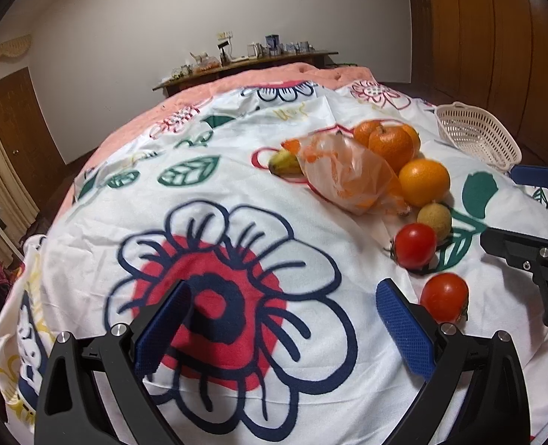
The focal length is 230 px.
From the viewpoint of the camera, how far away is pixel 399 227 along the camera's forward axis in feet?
0.49

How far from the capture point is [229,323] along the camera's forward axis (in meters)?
0.11

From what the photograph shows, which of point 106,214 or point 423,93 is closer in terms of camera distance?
point 106,214

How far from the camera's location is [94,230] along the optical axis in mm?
137

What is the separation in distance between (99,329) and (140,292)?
0.127 feet

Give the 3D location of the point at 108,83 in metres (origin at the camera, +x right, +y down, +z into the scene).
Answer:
(-2.154, -1.767, 1.958)

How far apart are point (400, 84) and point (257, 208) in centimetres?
356.8

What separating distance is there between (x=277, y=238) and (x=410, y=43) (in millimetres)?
3782

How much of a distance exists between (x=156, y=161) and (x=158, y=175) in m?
0.04

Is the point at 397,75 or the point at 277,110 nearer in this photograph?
the point at 277,110

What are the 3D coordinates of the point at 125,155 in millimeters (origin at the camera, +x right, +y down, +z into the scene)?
(-392, -173, 495)

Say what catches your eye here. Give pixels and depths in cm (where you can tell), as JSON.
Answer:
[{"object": "white basket", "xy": [477, 137]}, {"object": "floral bedsheet", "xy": [96, 234], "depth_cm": 13.5}]

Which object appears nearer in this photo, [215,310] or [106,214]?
[215,310]

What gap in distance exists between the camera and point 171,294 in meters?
0.09

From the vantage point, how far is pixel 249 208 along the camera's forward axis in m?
0.15

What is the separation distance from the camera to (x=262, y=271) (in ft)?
0.41

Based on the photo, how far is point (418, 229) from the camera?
0.389ft

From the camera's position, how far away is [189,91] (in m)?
1.10
